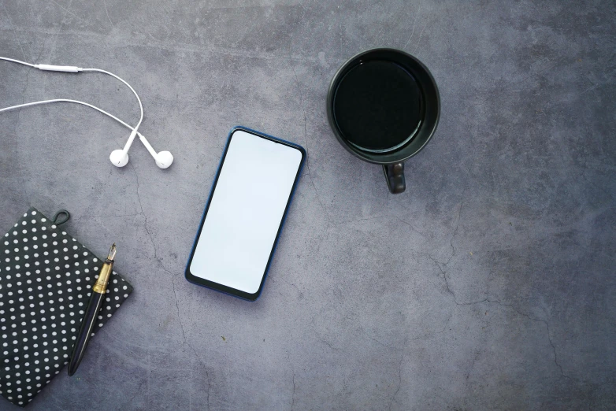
Give me the depth of the fountain pen at pixel column 92, row 312. Answer in inches.
Answer:
18.8 in
Please report the distance between the lens and the black coffee mug at pixel column 384, row 109. Answer in inches.
Answer:
17.3 in
depth from camera for the spot at column 361, row 329
Answer in inches.
Answer:
19.7 in
The smartphone at pixel column 245, row 213 — depth? Answer in inches.
Answer:
19.0 in
the camera and the spot at column 194, row 123 less than 34 in apart?
Answer:
yes
Distance of the spot at column 517, row 214 from the lens? Answer in inches.
Answer:
19.7 in
Can you measure the smartphone at pixel column 245, row 213 to the fountain pen at pixel column 92, row 312? Answer in inches.
Answer:
6.8 in
